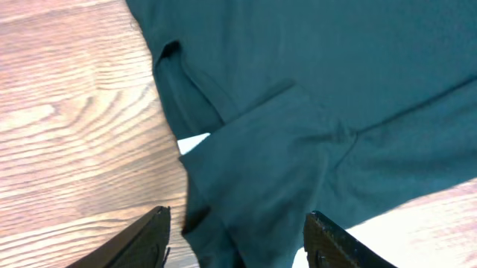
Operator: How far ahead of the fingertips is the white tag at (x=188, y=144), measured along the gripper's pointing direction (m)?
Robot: Roughly 0.147 meters.
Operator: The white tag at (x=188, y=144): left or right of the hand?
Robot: Left.
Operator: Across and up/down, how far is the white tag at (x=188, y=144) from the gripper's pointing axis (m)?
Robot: Left: 0.052 meters, down: 0.045 meters.
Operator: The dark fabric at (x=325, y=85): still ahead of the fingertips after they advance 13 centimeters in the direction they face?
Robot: Yep.
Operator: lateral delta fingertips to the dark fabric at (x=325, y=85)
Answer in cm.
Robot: Right: 9.4 centimeters.
